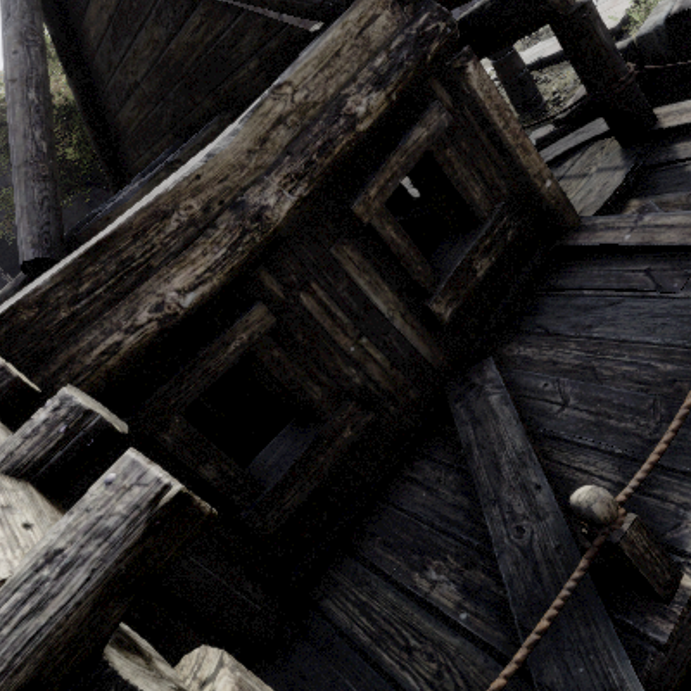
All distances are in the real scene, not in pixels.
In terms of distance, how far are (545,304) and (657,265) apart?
0.94 metres

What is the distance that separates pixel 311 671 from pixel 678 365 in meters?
3.39

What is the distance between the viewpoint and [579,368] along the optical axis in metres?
4.66

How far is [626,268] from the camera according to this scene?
207 inches

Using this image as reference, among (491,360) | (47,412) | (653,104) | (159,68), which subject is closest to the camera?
(47,412)

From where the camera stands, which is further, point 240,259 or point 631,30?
point 631,30

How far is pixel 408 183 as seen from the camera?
10903 millimetres

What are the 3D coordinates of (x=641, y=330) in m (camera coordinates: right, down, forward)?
(2.31, -0.10, 4.62)

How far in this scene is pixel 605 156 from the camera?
7.29 metres

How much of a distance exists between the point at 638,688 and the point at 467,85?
4606 mm

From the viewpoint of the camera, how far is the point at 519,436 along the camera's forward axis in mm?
4283

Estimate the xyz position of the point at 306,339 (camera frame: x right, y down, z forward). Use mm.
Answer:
(-333, -38, 4452)

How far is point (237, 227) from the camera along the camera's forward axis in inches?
156

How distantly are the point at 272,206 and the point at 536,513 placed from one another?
2815 millimetres

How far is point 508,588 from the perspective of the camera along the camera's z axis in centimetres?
344

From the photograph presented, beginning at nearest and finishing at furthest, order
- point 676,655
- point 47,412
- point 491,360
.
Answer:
point 47,412 < point 676,655 < point 491,360

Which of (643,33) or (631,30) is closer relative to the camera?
(643,33)

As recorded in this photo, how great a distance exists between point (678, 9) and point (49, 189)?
8078 mm

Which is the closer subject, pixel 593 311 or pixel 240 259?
pixel 240 259

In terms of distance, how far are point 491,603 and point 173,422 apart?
2421 mm

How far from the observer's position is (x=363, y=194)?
4.50 metres

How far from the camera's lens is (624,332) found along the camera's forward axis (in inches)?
185

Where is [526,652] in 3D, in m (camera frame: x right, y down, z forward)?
(0.85, 1.47, 2.67)
